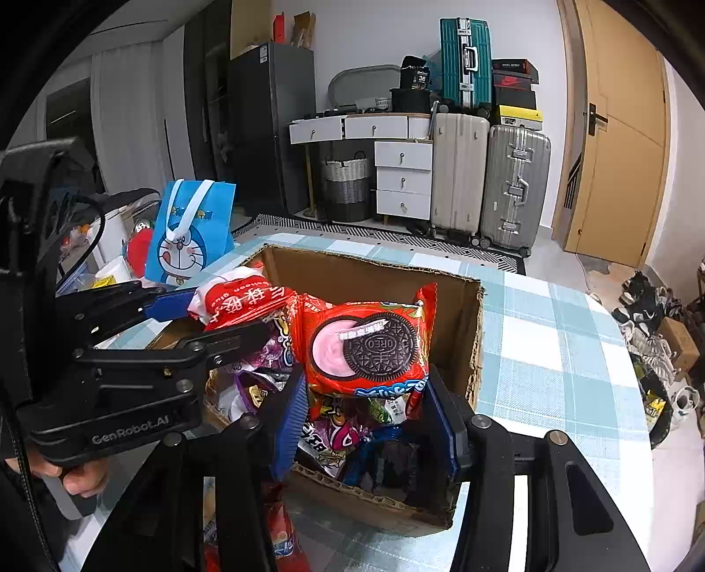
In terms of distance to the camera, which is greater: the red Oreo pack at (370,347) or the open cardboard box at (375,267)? The open cardboard box
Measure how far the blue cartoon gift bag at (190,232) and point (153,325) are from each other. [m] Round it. 0.23 m
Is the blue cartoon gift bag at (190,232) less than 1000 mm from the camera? Yes
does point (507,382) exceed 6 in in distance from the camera Yes
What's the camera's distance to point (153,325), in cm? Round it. 35 cm
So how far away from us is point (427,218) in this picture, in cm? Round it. 169 cm
